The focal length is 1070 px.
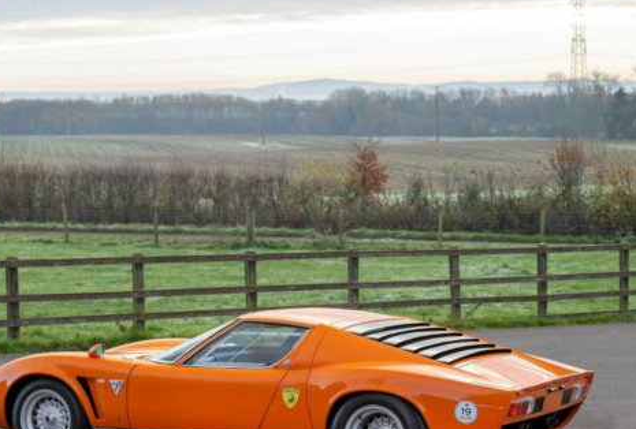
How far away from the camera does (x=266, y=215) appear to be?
137 ft

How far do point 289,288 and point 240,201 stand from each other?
29421mm

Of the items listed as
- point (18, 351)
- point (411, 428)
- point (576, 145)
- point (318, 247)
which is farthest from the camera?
point (576, 145)

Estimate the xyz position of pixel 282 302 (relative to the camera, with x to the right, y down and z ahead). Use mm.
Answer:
(-676, 1677, 20354)

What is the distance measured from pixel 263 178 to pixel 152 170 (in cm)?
625

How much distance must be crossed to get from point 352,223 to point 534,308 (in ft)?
64.3

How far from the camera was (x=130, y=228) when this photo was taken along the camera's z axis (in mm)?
42511

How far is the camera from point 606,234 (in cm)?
3529

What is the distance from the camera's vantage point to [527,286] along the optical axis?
81.9 ft

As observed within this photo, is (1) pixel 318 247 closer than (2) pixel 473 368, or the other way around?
(2) pixel 473 368

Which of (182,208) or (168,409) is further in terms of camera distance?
(182,208)

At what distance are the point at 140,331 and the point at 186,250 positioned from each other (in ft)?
64.4

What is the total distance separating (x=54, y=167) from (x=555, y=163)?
2453 cm

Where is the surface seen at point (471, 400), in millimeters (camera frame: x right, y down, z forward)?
(925, 1128, 6500)

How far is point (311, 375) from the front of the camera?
692cm

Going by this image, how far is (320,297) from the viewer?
2130 centimetres

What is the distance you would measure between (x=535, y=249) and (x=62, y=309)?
8.95 meters

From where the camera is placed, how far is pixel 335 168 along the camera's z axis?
46026 mm

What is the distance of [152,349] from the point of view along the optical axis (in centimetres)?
812

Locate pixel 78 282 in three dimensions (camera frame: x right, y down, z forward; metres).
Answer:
(-5.72, 1.62, 25.47)

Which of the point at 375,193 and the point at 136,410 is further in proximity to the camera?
the point at 375,193

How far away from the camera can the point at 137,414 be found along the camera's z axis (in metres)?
7.34

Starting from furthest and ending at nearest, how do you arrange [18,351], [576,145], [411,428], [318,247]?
[576,145] > [318,247] > [18,351] > [411,428]
